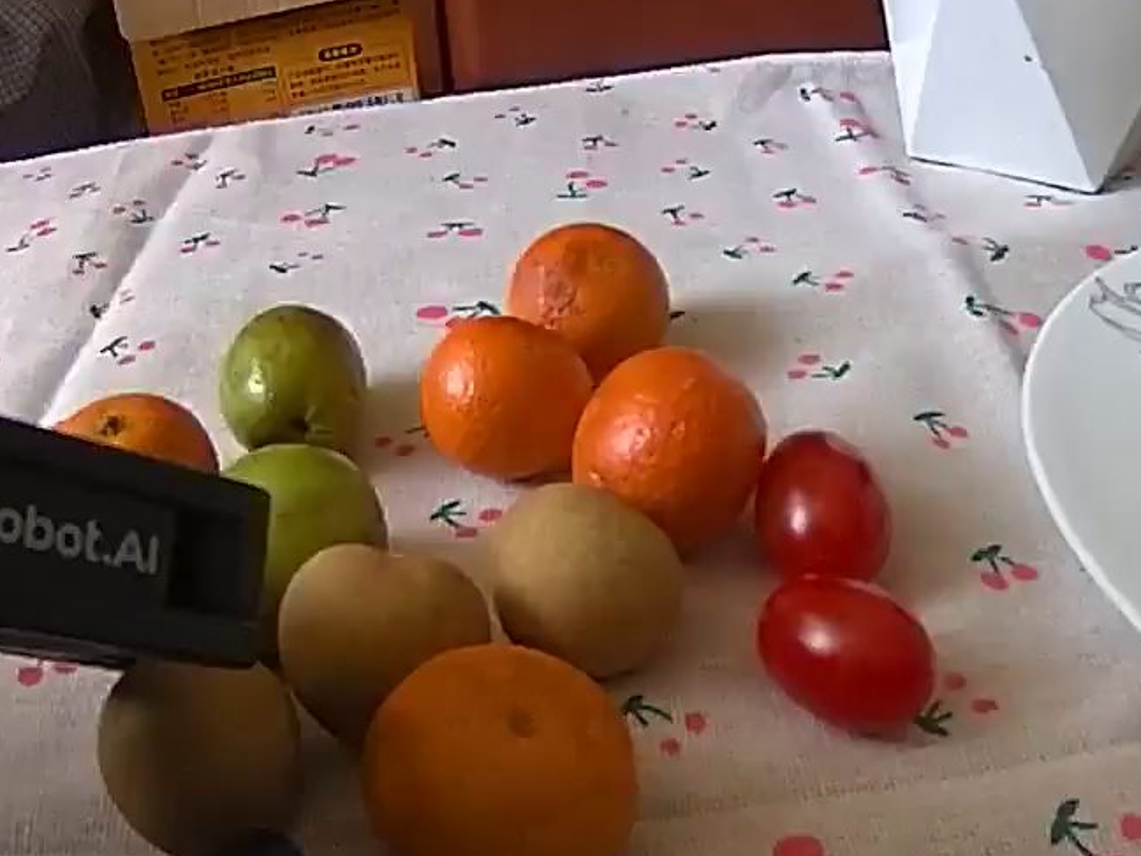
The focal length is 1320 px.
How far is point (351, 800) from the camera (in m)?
0.16
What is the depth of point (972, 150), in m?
0.34
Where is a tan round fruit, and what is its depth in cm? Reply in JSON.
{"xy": [192, 744], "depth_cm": 14.4}
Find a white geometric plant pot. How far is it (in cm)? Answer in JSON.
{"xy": [1043, 13], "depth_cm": 30.0}
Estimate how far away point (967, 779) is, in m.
0.17
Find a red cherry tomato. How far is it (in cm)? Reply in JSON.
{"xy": [839, 649], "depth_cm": 17.0}
